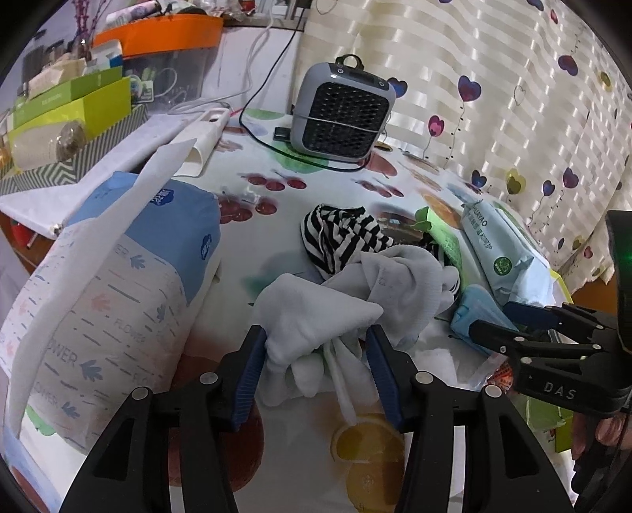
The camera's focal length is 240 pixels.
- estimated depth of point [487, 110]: 36.9 cm
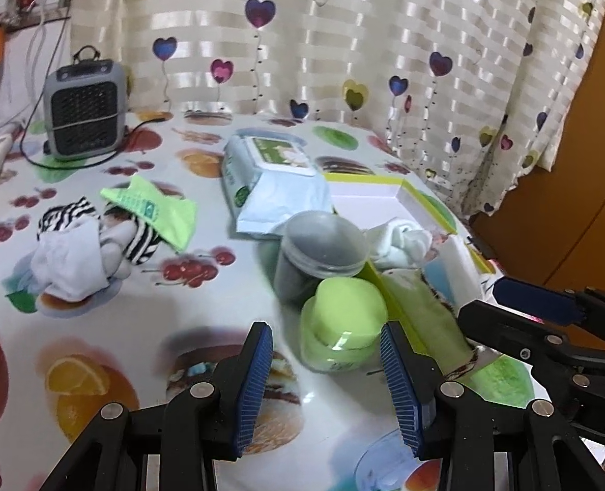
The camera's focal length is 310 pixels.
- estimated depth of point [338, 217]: 26.9 cm
